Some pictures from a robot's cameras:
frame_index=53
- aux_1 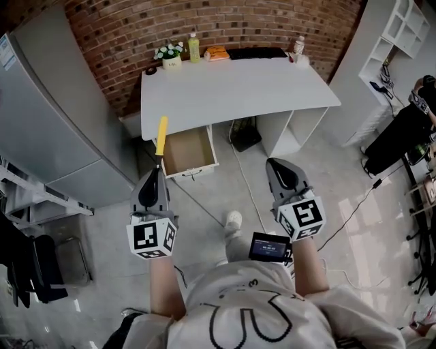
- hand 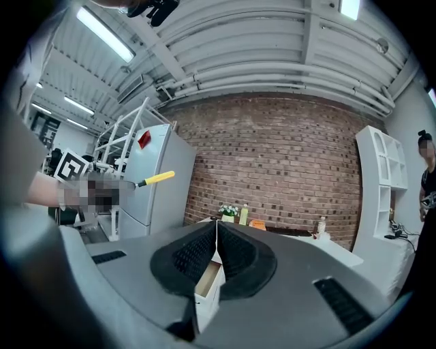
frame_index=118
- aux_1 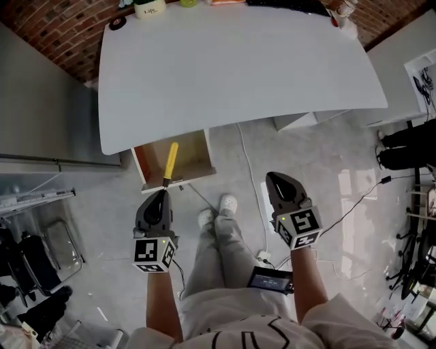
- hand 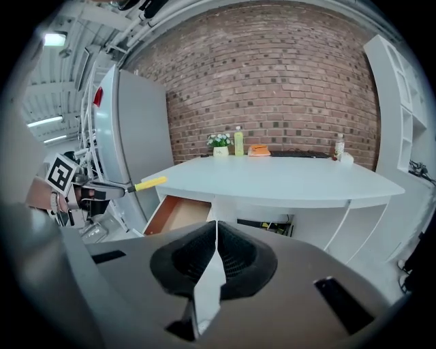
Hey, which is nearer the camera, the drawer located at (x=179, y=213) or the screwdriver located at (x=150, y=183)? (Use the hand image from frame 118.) screwdriver
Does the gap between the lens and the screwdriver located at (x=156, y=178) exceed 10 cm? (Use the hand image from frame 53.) yes
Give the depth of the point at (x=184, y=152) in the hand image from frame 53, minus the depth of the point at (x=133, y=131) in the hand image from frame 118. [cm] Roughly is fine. 45
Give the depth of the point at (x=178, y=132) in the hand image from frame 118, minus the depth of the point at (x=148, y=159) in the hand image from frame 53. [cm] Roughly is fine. 23
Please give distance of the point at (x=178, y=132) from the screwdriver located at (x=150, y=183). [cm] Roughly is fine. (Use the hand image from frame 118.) 87
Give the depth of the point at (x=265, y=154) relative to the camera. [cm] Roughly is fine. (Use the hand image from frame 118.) 67
